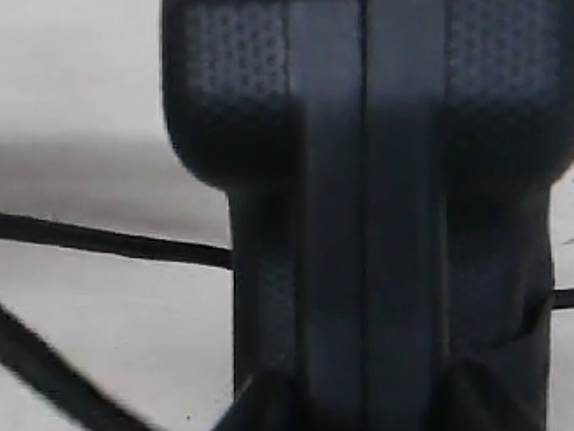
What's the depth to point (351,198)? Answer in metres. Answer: 0.106m
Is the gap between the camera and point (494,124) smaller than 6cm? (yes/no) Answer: no
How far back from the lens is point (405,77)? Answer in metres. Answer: 0.105m
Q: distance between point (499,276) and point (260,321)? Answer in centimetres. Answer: 3.6cm
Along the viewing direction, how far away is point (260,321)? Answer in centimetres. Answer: 12.6cm
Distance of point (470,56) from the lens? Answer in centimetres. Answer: 10.5cm
